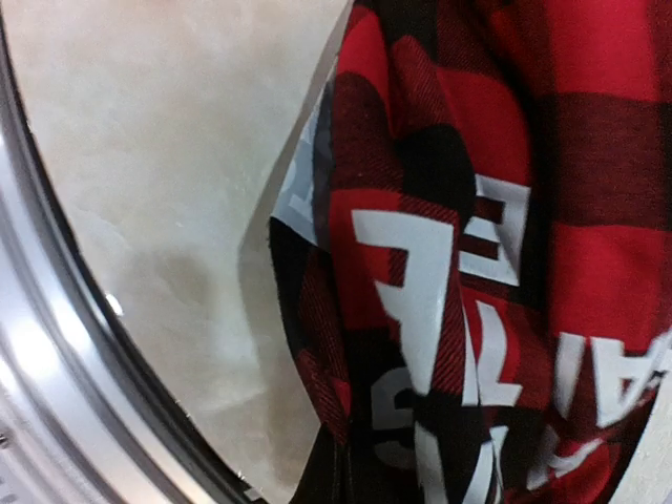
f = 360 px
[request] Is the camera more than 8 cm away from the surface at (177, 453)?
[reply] yes
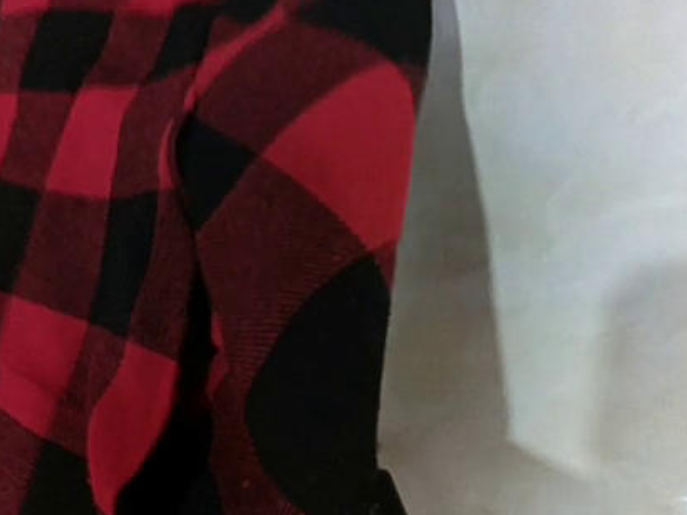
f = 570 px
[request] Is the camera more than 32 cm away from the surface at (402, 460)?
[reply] no
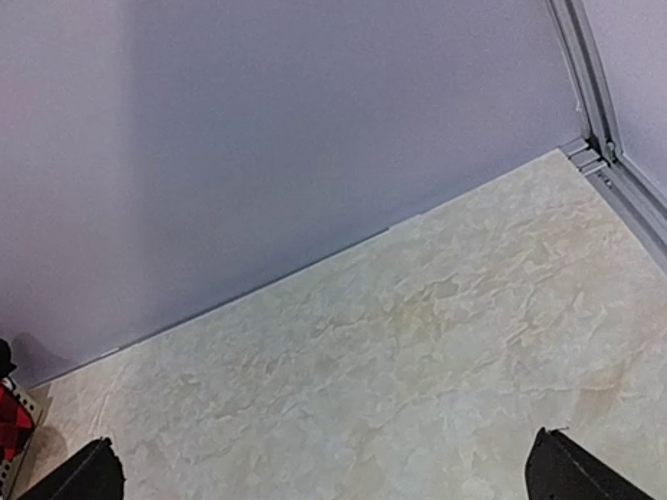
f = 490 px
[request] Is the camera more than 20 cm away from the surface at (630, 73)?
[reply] yes
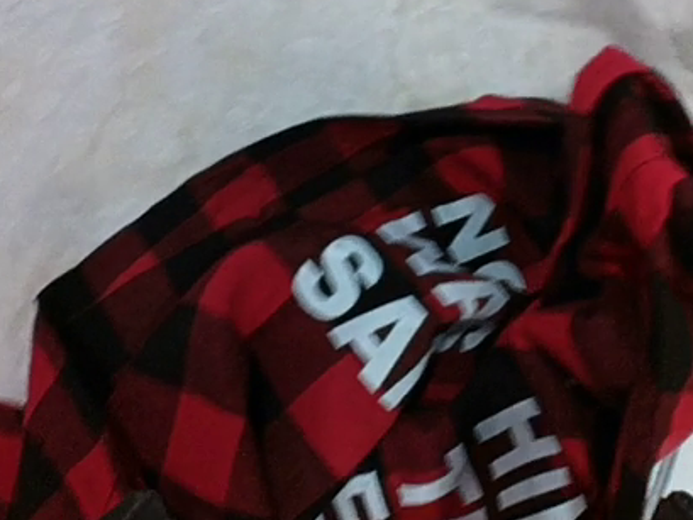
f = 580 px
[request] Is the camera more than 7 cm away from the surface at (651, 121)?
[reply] yes
